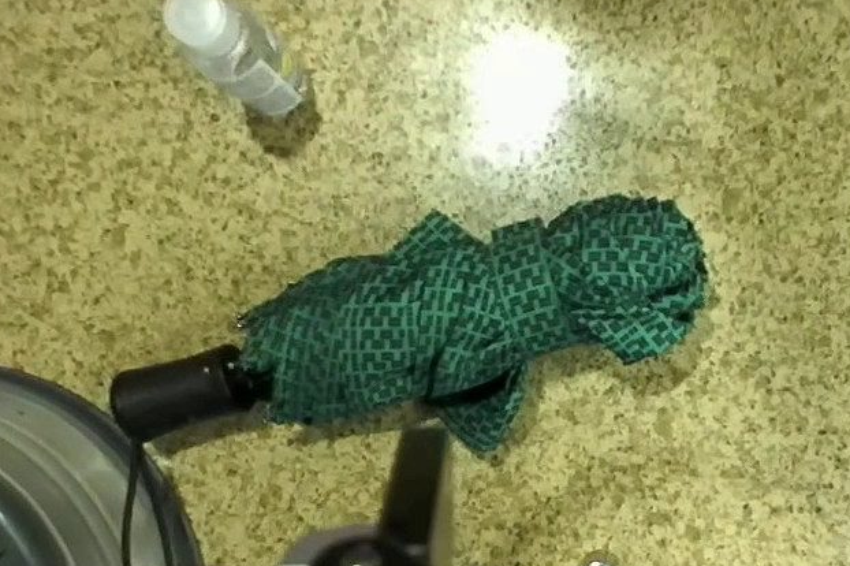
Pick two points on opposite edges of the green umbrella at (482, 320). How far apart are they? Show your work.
Actual size ≈ 20.3 cm
Endpoints: (278, 421), (686, 220)
Apparent size = √((686 - 278)² + (421 - 220)²) = 455 px
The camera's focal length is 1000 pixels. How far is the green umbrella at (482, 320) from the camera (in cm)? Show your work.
Distance = focal length · actual size / apparent size = 1000 · 20.3 / 455 = 44.6 cm
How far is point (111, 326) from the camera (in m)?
0.500
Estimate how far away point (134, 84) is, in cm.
49.8
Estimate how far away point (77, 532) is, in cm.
44.2
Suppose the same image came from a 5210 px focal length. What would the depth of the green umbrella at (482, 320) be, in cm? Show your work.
Distance = focal length · actual size / apparent size = 5210 · 20.3 / 455 = 232.4 cm
